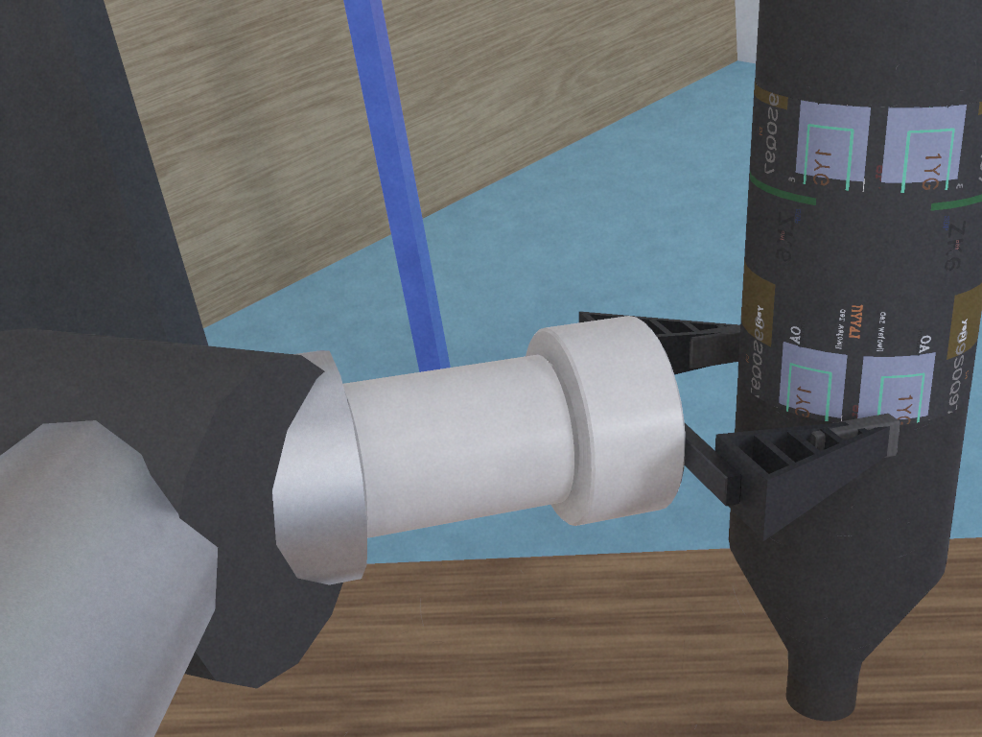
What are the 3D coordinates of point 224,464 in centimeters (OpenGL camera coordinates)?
(-7.8, -2.8, -36.6)

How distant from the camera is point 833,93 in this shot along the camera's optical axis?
41.3cm

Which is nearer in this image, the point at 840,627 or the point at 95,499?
the point at 95,499

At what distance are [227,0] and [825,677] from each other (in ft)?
7.895

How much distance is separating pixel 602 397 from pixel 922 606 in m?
0.331

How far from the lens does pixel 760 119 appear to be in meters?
0.445

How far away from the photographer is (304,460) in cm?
39.5

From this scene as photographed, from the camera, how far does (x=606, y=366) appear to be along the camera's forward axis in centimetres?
43.2

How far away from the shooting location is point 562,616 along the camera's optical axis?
702mm

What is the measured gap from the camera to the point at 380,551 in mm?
2080

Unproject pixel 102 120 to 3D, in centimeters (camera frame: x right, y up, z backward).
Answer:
(-28.8, 18.4, -92.6)

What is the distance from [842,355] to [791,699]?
0.182 metres

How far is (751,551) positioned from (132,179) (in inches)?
25.35

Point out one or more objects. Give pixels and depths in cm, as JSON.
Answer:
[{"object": "bottle", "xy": [860, 308], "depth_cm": 43.6}]

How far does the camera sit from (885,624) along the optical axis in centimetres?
50.0

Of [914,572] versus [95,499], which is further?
[914,572]

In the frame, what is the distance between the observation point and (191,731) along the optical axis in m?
0.668

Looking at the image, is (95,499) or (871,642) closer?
(95,499)
